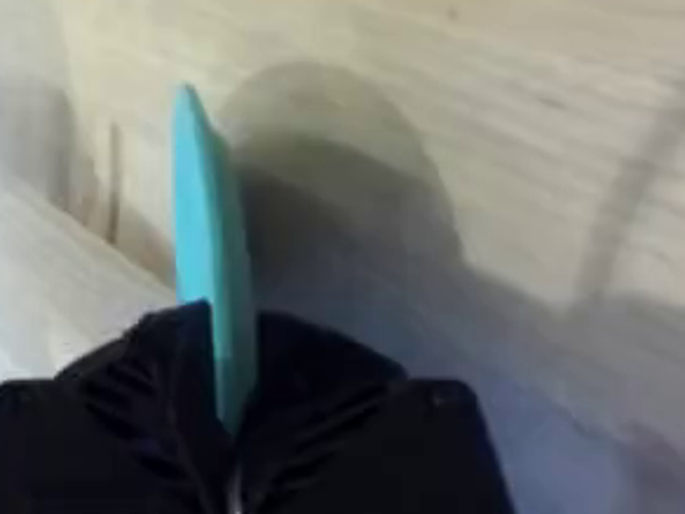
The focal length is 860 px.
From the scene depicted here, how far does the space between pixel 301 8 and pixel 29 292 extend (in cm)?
19.6

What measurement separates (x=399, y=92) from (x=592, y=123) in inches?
1.83

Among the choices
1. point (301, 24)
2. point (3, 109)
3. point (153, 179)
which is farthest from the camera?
point (3, 109)

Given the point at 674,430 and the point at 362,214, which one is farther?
the point at 362,214

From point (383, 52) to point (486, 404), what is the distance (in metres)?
0.087

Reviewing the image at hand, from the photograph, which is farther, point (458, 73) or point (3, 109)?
point (3, 109)

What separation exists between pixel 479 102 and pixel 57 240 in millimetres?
195

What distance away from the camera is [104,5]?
0.888 ft

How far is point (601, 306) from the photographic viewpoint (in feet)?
0.612

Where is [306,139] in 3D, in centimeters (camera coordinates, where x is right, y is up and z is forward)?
(-1.0, 3.1, 22.8)

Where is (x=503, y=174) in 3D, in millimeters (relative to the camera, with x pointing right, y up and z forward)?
(34, 18, 194)

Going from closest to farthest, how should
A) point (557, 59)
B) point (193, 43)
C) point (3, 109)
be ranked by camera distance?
point (557, 59), point (193, 43), point (3, 109)

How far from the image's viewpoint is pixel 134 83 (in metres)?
0.270

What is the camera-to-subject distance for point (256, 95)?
0.236 meters

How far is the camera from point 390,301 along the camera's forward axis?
22.2cm

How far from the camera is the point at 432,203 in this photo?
0.207 m

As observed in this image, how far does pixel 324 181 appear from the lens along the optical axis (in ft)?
0.745

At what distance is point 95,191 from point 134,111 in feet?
0.137

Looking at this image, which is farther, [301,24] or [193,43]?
[193,43]

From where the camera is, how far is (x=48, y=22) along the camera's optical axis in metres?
0.294

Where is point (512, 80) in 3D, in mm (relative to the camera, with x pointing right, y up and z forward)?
(35, 37, 187)

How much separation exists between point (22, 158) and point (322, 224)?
15.9 centimetres

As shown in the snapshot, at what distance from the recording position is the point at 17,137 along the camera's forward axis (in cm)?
32.7
